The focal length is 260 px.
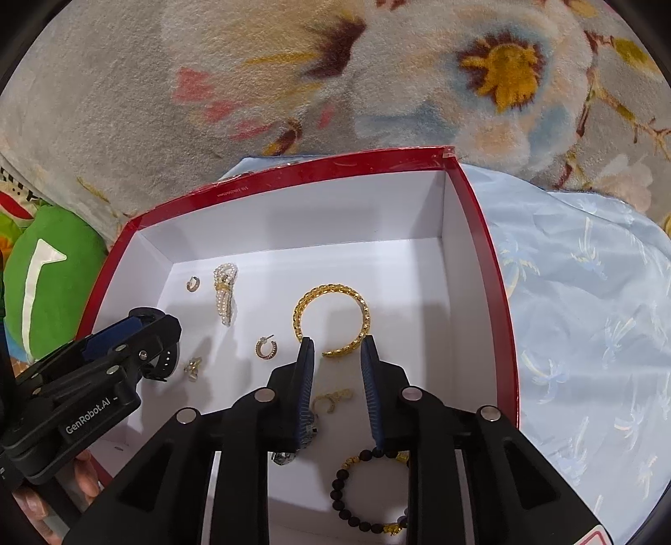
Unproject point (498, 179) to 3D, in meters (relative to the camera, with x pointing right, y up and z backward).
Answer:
(0.143, 0.091, -0.186)

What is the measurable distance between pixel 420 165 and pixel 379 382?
132 millimetres

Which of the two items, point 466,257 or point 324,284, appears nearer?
point 466,257

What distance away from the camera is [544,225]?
0.16 metres

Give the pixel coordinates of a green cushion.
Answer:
[46, 277]

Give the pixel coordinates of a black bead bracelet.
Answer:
(361, 495)

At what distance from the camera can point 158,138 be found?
183 millimetres

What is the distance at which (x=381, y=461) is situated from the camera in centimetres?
13.5

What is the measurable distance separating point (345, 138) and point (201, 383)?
246 millimetres

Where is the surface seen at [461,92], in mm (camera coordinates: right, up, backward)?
(90, 138, -135)

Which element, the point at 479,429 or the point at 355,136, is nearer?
the point at 479,429

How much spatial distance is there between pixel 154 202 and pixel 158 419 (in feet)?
0.85

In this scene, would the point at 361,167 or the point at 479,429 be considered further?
the point at 361,167

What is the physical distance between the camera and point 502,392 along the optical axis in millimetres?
75

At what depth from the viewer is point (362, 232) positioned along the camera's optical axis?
21.3 centimetres

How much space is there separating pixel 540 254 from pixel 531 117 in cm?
11.5

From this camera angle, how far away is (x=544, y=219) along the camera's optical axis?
0.16 m

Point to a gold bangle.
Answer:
(331, 319)

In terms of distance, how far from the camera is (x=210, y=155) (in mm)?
215

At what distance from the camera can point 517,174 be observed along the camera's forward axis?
19.1 centimetres
